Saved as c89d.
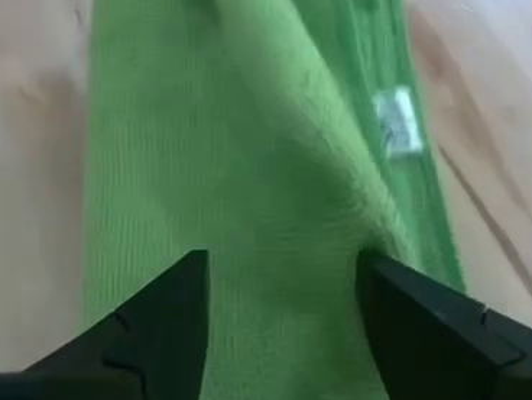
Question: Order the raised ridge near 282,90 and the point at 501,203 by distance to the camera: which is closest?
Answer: the raised ridge near 282,90

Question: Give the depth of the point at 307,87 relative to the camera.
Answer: around 4.4 inches

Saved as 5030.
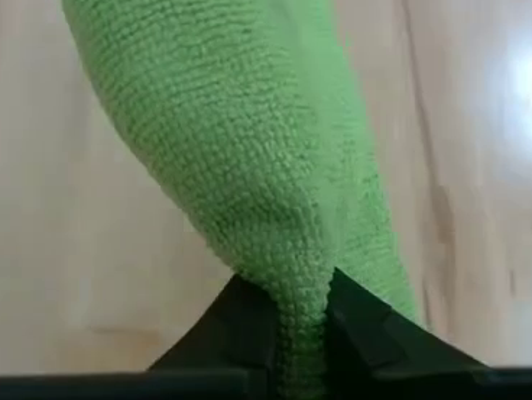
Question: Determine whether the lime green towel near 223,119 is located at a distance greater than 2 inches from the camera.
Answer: yes

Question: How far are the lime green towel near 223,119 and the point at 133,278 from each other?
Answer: around 5.8 inches

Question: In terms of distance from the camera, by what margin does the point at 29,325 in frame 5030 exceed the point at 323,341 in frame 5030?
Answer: around 4.6 inches

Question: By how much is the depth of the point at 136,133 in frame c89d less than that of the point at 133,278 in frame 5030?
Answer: 2.9 inches

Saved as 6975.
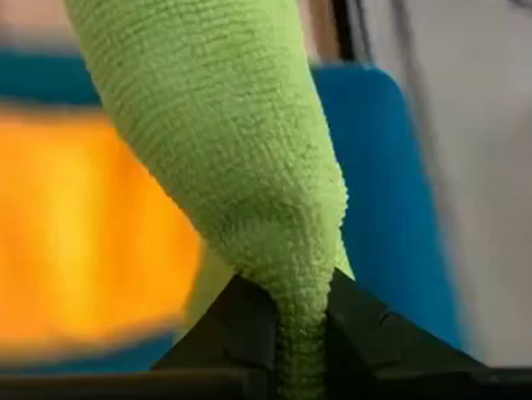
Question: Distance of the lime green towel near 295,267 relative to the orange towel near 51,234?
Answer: around 5.9 inches

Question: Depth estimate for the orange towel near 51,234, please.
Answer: around 7.7 inches

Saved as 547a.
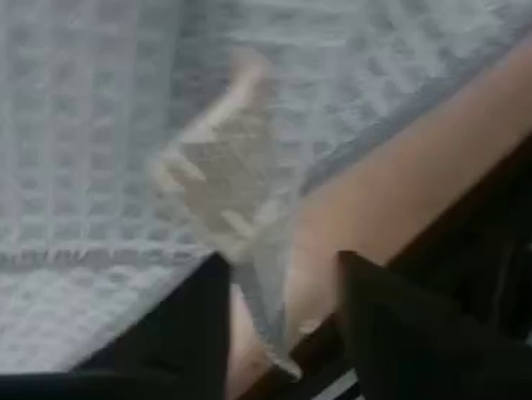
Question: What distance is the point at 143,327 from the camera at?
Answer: around 2.7 inches

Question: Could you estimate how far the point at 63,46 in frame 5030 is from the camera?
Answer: around 9.2 inches

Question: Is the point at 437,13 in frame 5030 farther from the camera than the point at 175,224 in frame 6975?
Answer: yes

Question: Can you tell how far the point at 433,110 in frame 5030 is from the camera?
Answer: around 11.1 inches

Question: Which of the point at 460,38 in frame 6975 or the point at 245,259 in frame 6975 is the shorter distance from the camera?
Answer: the point at 245,259 in frame 6975

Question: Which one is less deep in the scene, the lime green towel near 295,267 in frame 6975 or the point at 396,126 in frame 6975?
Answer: the lime green towel near 295,267 in frame 6975

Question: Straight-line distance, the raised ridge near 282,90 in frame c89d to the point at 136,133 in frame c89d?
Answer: around 1.9 inches

